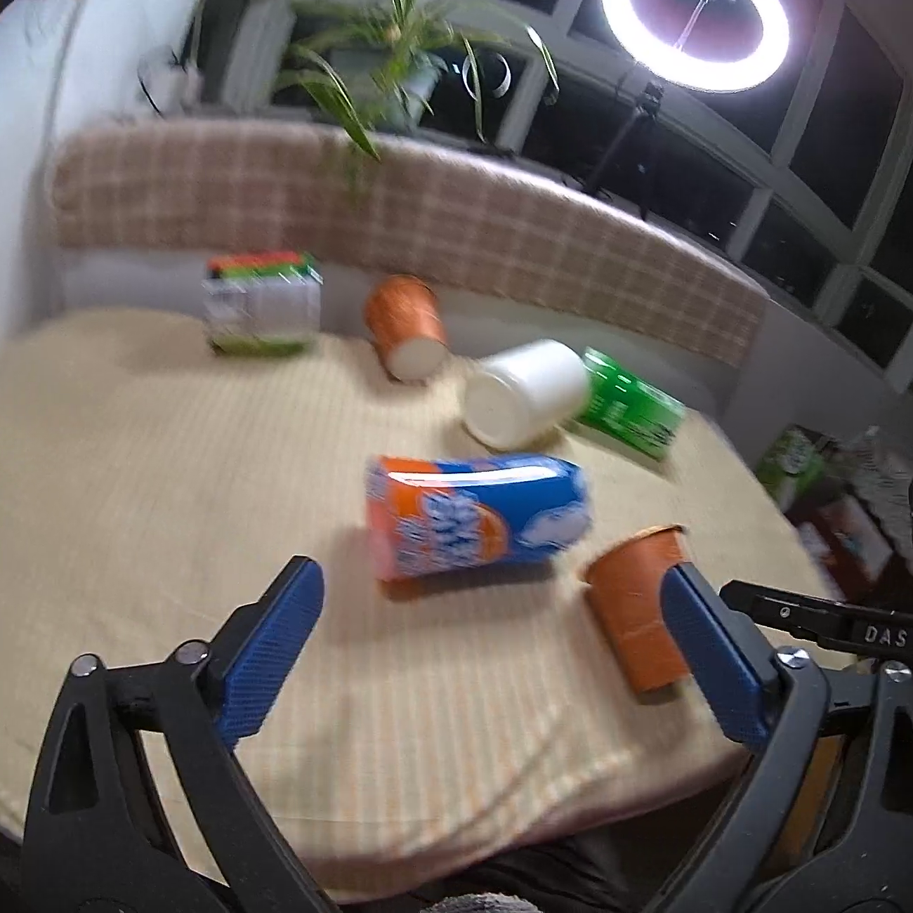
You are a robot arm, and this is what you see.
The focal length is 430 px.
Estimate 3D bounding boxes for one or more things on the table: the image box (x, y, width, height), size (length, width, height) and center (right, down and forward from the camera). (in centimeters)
blue and orange can: [366, 454, 225, 128]; [11.9, 4.9, 6.5]; [1.1, 4.0, 24.0] cm

